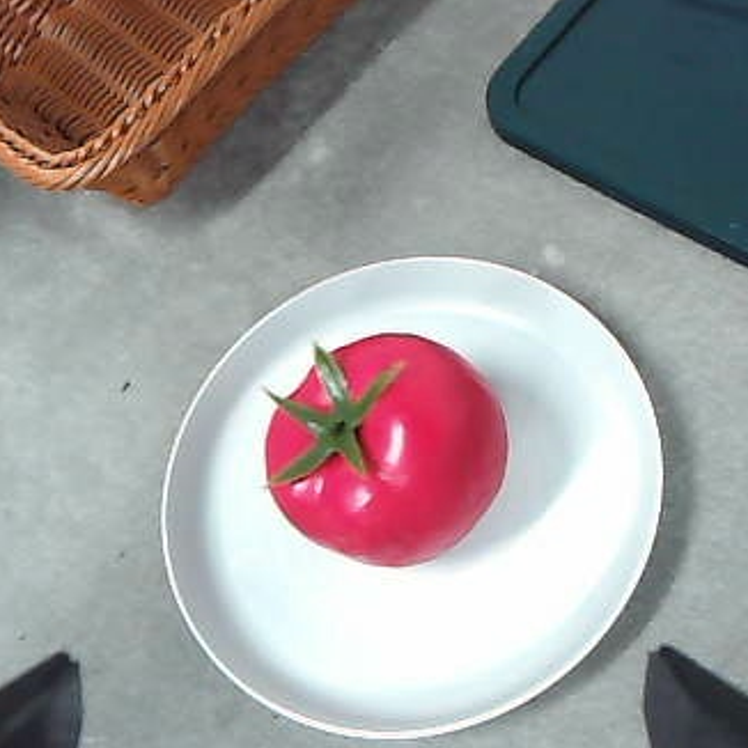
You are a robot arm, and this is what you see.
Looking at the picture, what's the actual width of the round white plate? 7 inches.
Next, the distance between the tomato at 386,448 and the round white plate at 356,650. 3 inches.
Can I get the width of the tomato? 3 inches.
